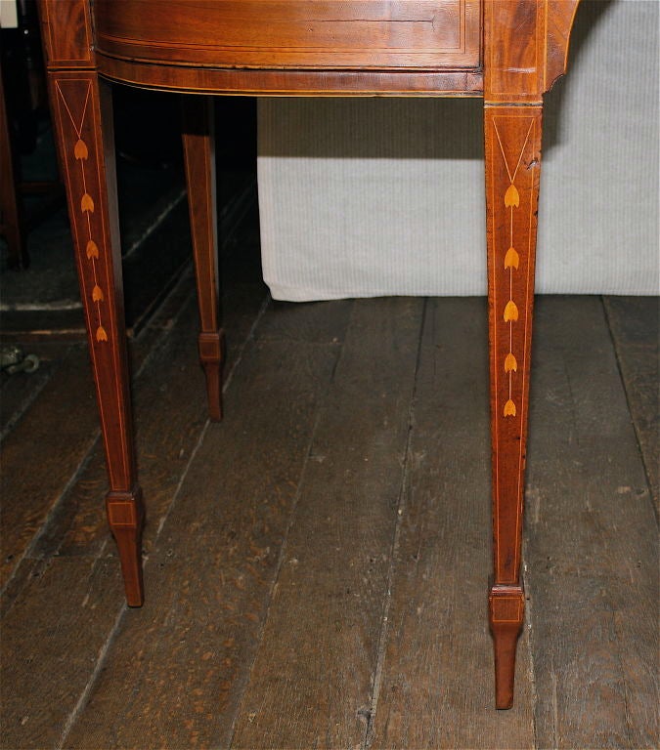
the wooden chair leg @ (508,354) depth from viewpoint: 1.49 metres
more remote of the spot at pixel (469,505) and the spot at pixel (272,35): the spot at pixel (469,505)
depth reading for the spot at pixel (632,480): 1.95 metres
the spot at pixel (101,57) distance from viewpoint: 1.54 metres
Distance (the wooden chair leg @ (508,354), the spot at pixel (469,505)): 0.46 metres
